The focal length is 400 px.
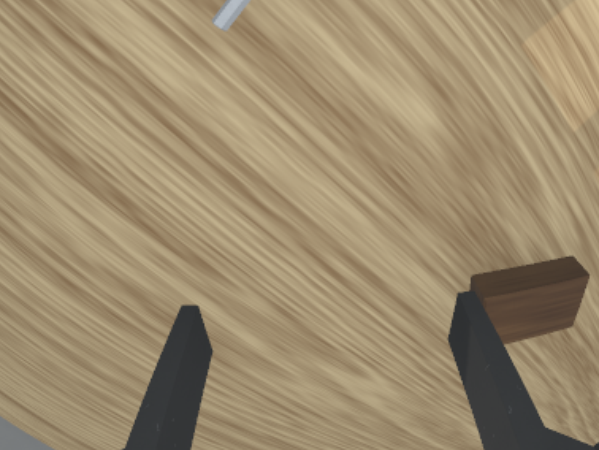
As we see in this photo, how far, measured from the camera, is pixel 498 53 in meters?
0.092

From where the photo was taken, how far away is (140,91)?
98 mm

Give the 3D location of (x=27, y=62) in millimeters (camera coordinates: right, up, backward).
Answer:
(-81, 47, -92)

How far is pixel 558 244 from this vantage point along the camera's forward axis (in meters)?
0.123

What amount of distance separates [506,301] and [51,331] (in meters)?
0.179

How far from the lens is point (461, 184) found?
11.2 cm

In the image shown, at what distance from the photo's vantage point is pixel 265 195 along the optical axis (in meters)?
0.114

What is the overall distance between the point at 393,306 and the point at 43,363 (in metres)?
0.163

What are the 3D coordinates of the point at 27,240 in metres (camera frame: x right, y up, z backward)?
(-0.099, -0.006, -0.122)

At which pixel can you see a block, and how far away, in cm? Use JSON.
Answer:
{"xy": [531, 297], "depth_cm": 11.7}

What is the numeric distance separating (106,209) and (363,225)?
0.080 meters

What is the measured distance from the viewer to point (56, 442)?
0.202 meters

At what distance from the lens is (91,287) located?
132 mm

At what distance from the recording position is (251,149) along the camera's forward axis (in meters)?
0.107
